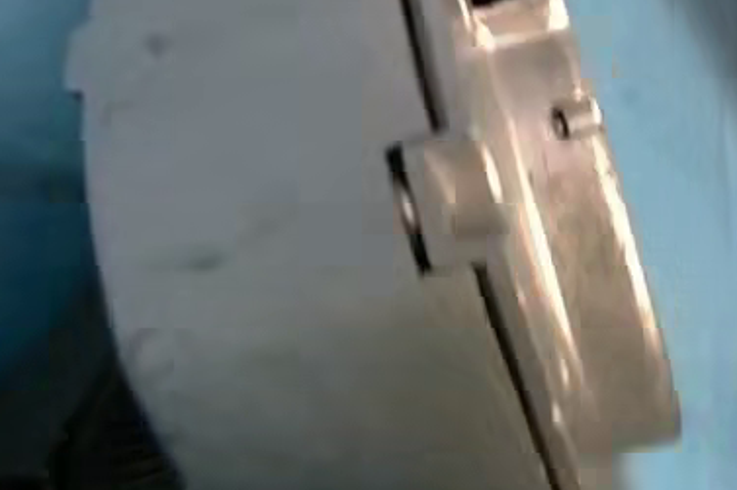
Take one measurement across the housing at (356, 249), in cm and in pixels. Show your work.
Actual size ≈ 4.9 cm
Opposite edges: (110, 318), (617, 178)
Apparent size = √((617 - 110)² + (318 - 178)²) = 526 px
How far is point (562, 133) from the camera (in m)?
0.07
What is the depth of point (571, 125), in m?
0.07
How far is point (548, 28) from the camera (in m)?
0.07
